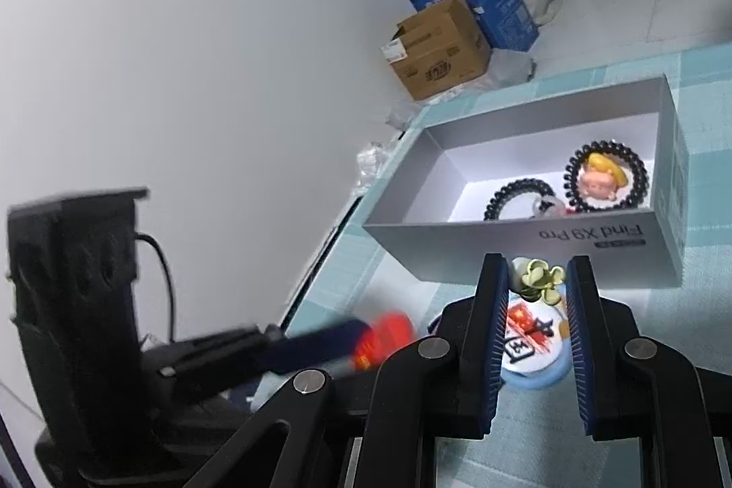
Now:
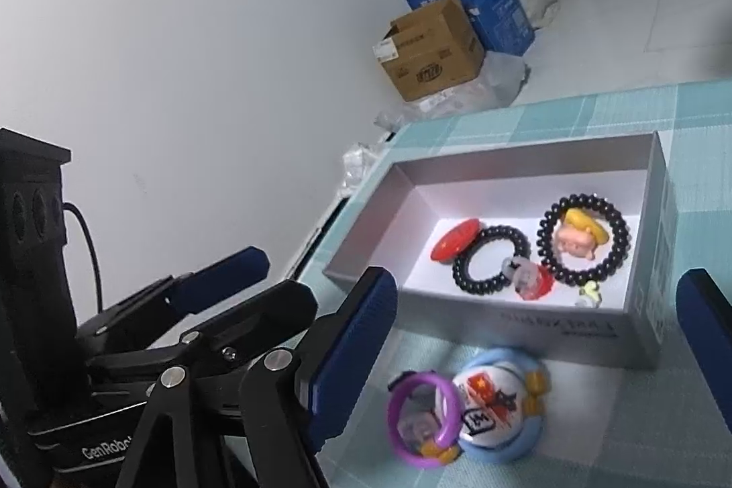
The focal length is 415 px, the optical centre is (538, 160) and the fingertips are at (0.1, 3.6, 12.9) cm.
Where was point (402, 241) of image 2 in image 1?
[433, 205]
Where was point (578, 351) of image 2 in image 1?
[609, 268]
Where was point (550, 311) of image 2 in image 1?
[585, 219]
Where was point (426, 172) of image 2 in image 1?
[454, 135]
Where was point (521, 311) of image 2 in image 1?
[558, 225]
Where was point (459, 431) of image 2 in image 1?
[500, 361]
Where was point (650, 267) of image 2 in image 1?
[669, 186]
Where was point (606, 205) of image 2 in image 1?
[624, 148]
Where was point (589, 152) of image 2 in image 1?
[606, 99]
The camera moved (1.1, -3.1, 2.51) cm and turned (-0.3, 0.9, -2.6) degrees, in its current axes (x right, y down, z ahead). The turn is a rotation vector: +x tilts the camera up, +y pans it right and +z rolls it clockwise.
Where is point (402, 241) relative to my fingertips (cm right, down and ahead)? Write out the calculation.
Match in image 1: (433, 205)
Lens distortion: too large to triangulate
Depth by eye ~ 27.0 cm
Right of the camera ~ -9.3 cm
Down from the camera ~ 5.6 cm
From the fingertips = (right, down, depth) - fingertips = (-9.3, 5.6, 27.0) - (0.1, 3.6, 12.9) = (-9.4, 2.0, 14.1) cm
Between the fingers? no
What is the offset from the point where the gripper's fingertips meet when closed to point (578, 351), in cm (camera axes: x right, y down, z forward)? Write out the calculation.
Match in image 1: (609, 268)
Lens distortion: too large to triangulate
Depth by eye ~ 16.7 cm
Right of the camera ~ 1.7 cm
Down from the camera ~ 8.3 cm
From the fingertips = (right, down, depth) - fingertips = (1.7, 8.3, 16.7) - (0.1, 3.6, 12.9) = (1.6, 4.7, 3.8) cm
Between the fingers? no
